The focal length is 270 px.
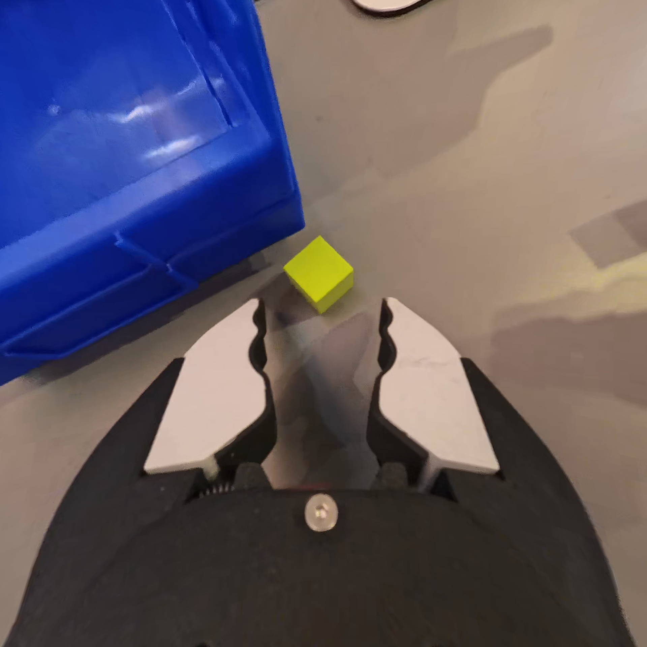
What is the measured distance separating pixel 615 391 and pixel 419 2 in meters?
0.28

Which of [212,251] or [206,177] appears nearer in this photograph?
[206,177]

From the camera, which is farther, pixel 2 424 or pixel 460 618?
pixel 2 424

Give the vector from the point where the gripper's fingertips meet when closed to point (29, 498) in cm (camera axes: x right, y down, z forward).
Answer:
(-16.1, 10.7, 0.7)

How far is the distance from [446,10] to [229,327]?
26.6 centimetres

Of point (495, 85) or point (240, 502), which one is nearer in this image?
point (240, 502)

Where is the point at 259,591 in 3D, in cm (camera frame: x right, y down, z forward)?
(-1.0, 4.0, 4.0)

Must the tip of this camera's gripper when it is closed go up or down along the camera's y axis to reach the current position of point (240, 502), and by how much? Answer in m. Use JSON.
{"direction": "down", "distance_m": 0.043}

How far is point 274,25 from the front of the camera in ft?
0.67

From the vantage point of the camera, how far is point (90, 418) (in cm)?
15.5

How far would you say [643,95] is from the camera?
0.16 meters

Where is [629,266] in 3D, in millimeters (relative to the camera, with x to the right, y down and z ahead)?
(162, -30, 143)

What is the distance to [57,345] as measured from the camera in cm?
12.8

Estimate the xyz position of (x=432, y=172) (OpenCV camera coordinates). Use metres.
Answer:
(0.067, -0.093, 0.166)

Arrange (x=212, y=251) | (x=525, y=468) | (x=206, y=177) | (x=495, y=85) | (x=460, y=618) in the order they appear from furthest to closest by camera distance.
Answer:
1. (x=495, y=85)
2. (x=212, y=251)
3. (x=206, y=177)
4. (x=525, y=468)
5. (x=460, y=618)

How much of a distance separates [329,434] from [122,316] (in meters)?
0.12

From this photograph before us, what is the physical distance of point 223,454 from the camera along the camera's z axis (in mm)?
63

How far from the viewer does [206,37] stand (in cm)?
10.2

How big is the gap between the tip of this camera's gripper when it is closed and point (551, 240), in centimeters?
13.1

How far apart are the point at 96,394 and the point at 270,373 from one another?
10.4cm

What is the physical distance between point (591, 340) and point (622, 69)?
0.17 meters

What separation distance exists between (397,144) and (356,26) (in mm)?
105

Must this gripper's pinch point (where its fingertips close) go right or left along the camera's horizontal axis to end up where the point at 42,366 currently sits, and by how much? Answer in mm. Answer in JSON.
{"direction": "left", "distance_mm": 171}

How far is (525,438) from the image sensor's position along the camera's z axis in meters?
0.07

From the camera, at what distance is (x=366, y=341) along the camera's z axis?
0.15 meters

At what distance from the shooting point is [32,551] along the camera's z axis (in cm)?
14.3

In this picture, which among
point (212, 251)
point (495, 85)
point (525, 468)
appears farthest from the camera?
point (495, 85)
